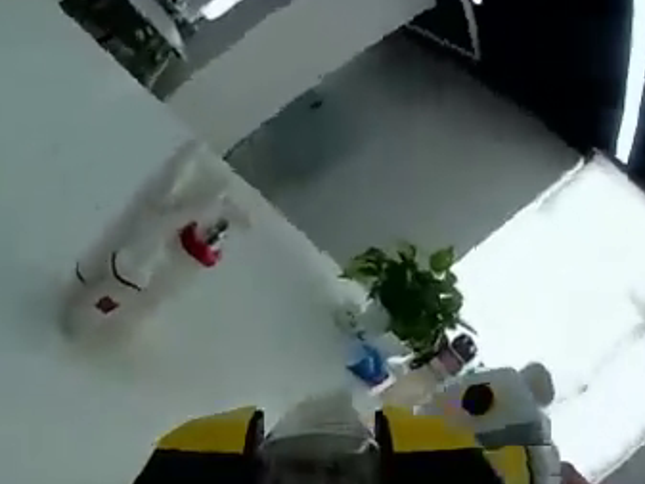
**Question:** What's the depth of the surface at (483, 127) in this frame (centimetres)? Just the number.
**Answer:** 270.9

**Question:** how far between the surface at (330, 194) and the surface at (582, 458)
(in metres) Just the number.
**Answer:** 2.509

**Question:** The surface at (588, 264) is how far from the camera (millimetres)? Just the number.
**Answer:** 2203

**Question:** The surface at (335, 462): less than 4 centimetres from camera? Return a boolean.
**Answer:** false

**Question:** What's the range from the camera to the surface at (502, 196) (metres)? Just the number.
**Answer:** 2.519

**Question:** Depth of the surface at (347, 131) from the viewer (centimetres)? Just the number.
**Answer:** 299.6

